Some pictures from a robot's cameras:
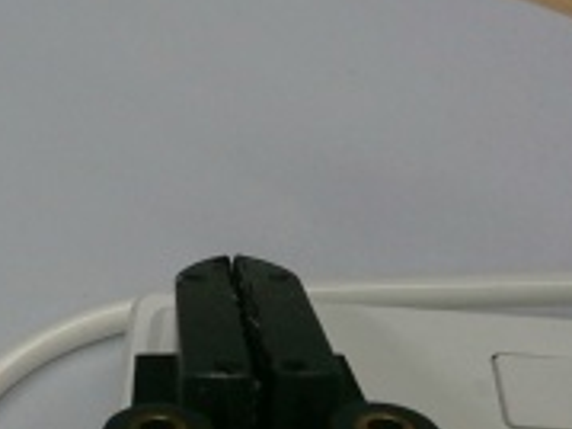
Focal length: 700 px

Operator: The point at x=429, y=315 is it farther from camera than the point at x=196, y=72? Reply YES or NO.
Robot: NO
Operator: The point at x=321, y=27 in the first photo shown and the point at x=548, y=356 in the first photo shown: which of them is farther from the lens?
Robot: the point at x=321, y=27 in the first photo shown
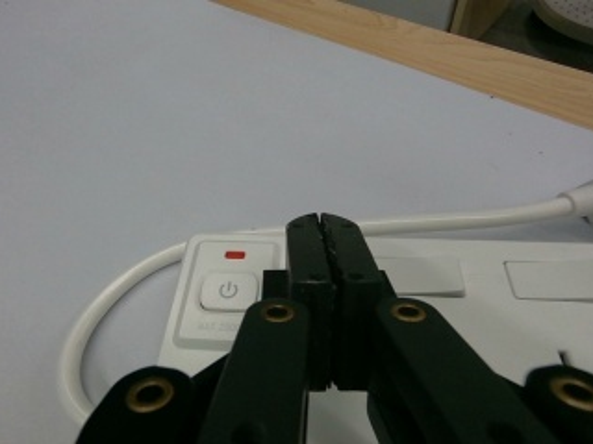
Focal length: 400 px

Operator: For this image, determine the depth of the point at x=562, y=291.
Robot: 12.3 centimetres
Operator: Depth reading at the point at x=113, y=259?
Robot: 16.7 centimetres
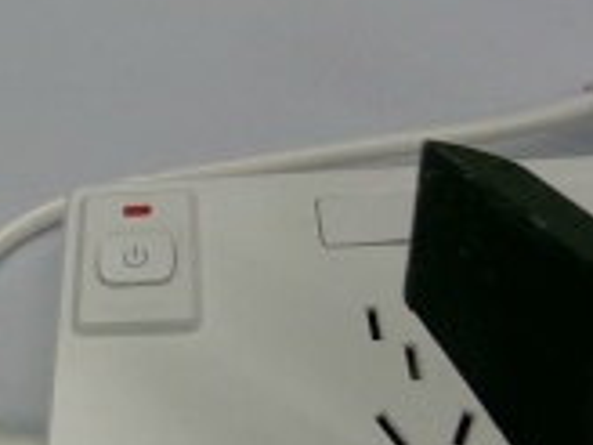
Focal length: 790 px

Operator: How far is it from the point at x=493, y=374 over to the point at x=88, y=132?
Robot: 17.2 centimetres
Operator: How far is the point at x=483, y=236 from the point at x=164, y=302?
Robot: 9.8 centimetres
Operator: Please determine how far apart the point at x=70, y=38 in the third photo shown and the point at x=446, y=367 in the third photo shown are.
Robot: 16.6 centimetres
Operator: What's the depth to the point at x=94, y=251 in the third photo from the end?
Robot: 16.1 centimetres
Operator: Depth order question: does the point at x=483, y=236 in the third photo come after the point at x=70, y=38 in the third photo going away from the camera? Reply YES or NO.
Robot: NO
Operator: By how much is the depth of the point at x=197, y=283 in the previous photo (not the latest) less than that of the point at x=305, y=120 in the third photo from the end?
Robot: 7.2 centimetres
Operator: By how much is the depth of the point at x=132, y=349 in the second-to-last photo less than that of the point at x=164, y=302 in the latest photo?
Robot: 3.6 centimetres
